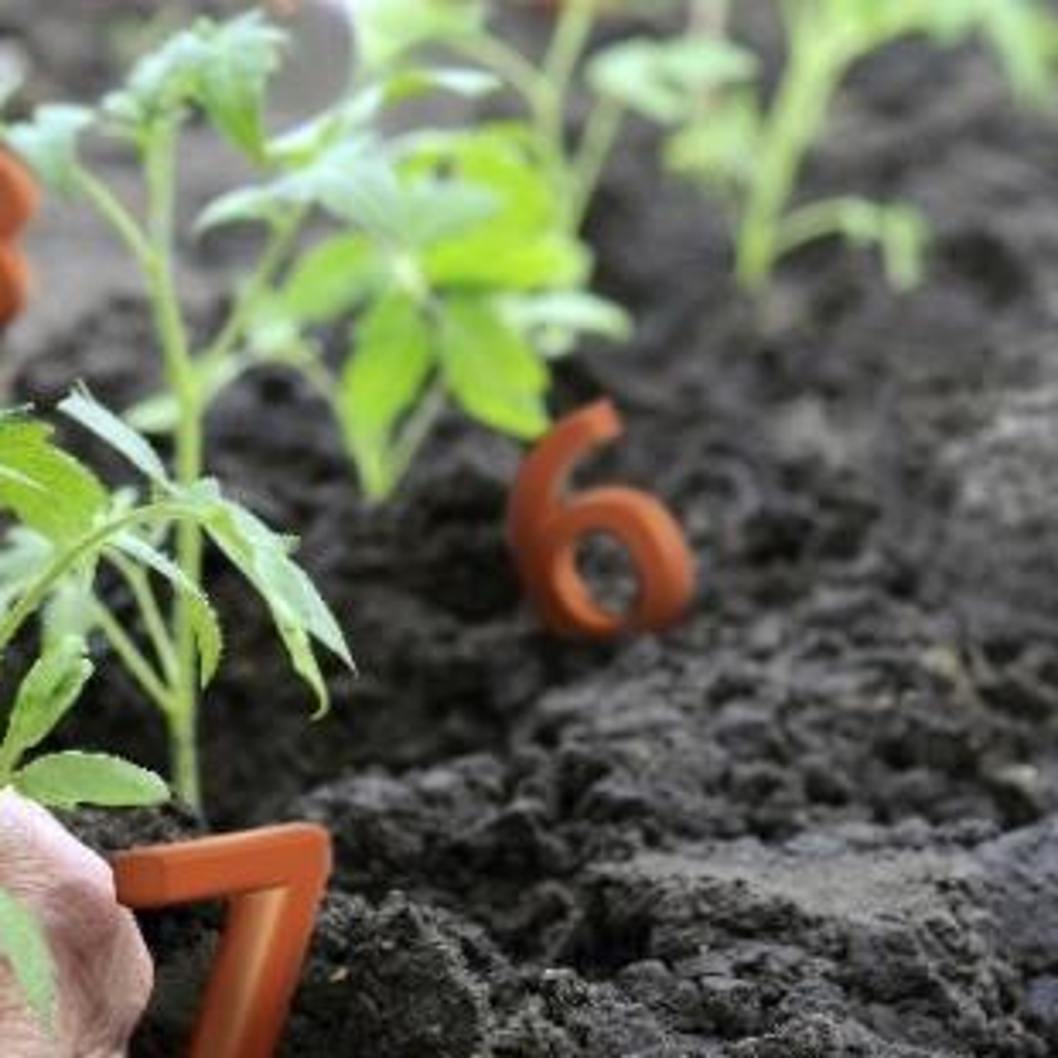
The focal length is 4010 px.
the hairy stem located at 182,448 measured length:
13.5 cm
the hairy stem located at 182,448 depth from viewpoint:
81.2 cm
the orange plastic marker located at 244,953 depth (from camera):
64.1 cm
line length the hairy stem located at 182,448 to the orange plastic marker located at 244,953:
19.4 cm
